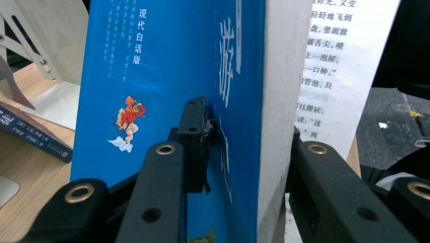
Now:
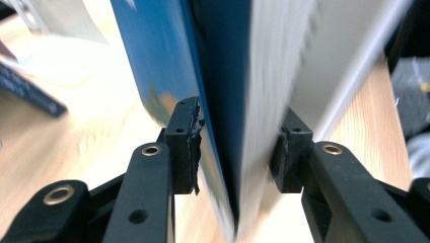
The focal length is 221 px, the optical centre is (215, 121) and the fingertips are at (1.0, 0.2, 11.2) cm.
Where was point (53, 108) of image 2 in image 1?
[65, 155]
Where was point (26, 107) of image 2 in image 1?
[42, 153]
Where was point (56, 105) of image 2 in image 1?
[68, 151]
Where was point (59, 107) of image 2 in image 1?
[70, 152]
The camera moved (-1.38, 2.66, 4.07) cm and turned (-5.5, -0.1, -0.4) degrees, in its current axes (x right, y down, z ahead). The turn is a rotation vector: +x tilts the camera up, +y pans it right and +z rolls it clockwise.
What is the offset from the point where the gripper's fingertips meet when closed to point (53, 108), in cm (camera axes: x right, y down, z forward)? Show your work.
In image 1: (65, 155)
Lens distortion: small
Corrected for the turn = (65, 155) rotated by (5.5, 0.1, 0.4) degrees = (67, 132)
Shift in y = 132 - 108 = 24 px
Pixels from centre = 132 - 121 = 11 px
Depth = (focal length * move down - pixels from centre * move ahead) / shift = (221 * 2.66 - 11 * 4.07) / 24 = (587.86 - 44.77) / 24 = 543.09 / 24 = 22.6 cm
Right of the camera = (x - centre x) * depth / focal length = (53 - 215) * 22.6 / 221 = -16.6 cm
Down from the camera = (y - centre y) * depth / focal length = (108 - 121) * 22.6 / 221 = -1.3 cm
From the fingertips = (right, down, depth) - fingertips = (-16.6, -1.3, 22.6) - (1.0, 0.2, 11.2) = (-17.6, -1.5, 11.4) cm
Between the fingers? no
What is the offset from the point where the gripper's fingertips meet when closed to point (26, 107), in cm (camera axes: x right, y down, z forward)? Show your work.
In image 1: (42, 153)
Lens distortion: small
Corrected for the turn = (42, 153) rotated by (5.5, 0.1, 0.4) degrees = (44, 130)
Shift in y = 130 - 107 = 23 px
Pixels from centre = 130 - 121 = 9 px
Depth = (focal length * move down - pixels from centre * move ahead) / shift = (221 * 2.66 - 9 * 4.07) / 23 = (587.86 - 36.63) / 23 = 551.23 / 23 = 24.0 cm
Right of the camera ~ -20.7 cm
Down from the camera ~ -1.5 cm
From the fingertips = (right, down, depth) - fingertips = (-20.7, -1.5, 24.0) - (1.0, 0.2, 11.2) = (-21.7, -1.7, 12.8) cm
Between the fingers? no
